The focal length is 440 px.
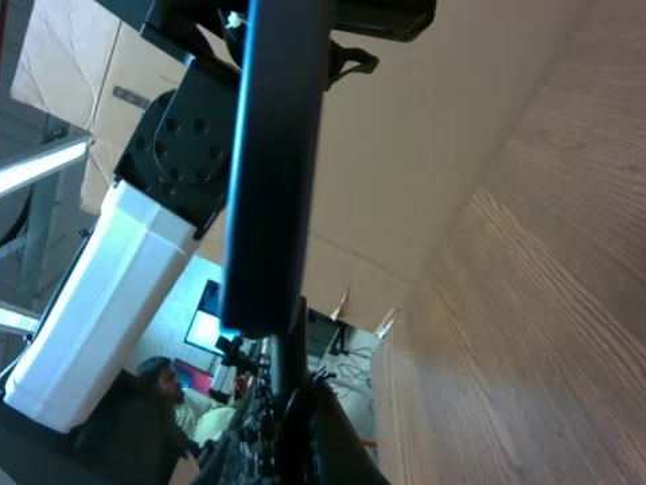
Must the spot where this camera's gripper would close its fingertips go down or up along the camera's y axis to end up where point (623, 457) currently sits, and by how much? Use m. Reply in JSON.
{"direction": "down", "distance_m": 0.125}

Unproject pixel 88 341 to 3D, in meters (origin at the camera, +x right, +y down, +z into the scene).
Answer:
(-0.144, 0.060, 0.259)

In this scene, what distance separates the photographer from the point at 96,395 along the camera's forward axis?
0.278m

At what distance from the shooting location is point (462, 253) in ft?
2.400

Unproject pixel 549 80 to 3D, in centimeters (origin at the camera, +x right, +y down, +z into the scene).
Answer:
(36.3, -26.0, 71.1)

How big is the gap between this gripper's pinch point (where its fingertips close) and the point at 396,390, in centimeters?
69.8

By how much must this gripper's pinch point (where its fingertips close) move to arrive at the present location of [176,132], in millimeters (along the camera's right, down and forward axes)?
(-68, -89, 117)

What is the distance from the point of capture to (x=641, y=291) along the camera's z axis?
1.251 ft

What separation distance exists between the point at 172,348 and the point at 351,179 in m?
4.321

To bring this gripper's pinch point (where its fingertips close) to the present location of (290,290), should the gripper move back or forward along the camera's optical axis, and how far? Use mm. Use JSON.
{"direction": "back", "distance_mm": 49}

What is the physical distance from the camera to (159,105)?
213 millimetres

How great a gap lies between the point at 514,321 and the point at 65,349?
46.5 cm

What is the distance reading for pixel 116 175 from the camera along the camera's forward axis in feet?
0.742

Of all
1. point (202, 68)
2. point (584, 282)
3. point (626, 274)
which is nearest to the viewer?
point (202, 68)

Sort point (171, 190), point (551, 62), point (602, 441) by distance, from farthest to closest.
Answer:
point (551, 62), point (602, 441), point (171, 190)

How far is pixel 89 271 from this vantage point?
0.245m

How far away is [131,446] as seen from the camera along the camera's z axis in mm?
315

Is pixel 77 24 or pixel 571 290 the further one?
pixel 77 24

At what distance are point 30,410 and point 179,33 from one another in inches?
9.83

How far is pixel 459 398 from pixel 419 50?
0.556m

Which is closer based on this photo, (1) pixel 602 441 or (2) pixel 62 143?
(1) pixel 602 441

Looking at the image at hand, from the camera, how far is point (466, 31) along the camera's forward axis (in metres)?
0.729

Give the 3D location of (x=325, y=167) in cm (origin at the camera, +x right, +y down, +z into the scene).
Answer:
(0.3, -14.5, 85.1)

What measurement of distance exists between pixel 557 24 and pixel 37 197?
14.762 ft

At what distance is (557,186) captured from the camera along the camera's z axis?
56.0 cm

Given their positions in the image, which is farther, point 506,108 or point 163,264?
point 506,108

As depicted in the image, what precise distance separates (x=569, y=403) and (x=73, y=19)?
911 millimetres
